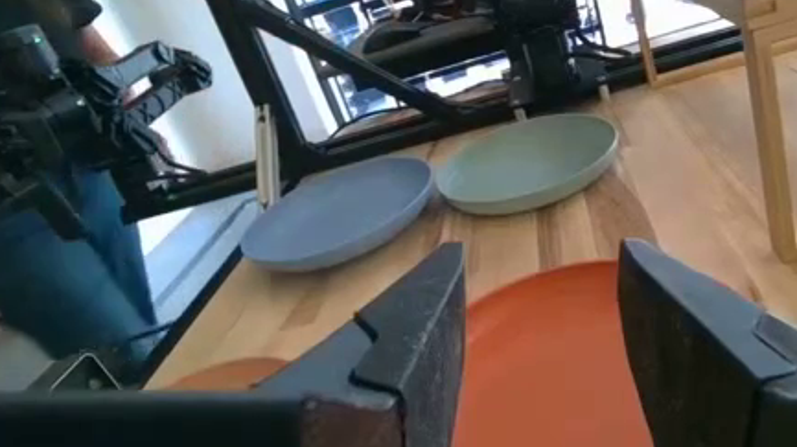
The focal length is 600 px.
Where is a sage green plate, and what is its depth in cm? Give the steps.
Position in the image: (519, 170)
Edge pixels: (439, 187), (617, 142)
Size in the image = sqrt((617 - 439)^2 + (187 - 142)^2) = 184 px
Real size ≈ 17.9 cm
Depth = focal length * real size / size in the image = 600 * 17.9 / 184 = 58.4 cm
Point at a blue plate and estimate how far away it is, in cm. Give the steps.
Position in the image: (352, 208)
Edge pixels: (242, 249), (430, 186)
Size in the image = sqrt((430 - 242)^2 + (249 - 186)^2) = 198 px
Real size ≈ 19.3 cm
Depth = focal length * real size / size in the image = 600 * 19.3 / 198 = 58.5 cm
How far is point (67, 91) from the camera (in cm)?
71.3
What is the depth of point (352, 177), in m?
0.705
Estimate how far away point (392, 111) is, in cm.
90.7
